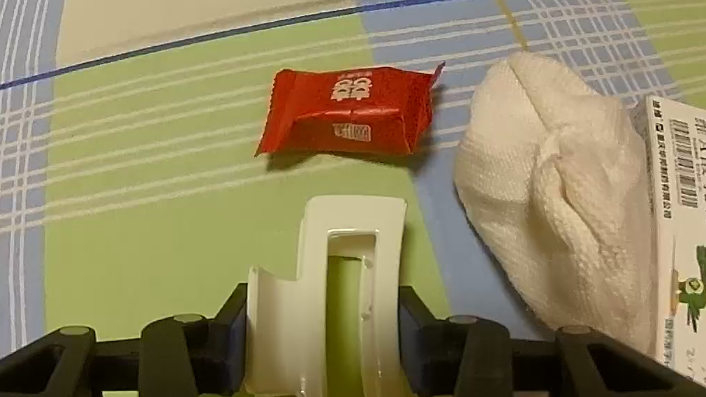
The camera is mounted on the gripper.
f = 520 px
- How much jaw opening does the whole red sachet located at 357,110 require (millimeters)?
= 30
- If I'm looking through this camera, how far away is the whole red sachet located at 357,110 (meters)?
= 0.175
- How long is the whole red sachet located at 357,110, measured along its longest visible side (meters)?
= 0.060
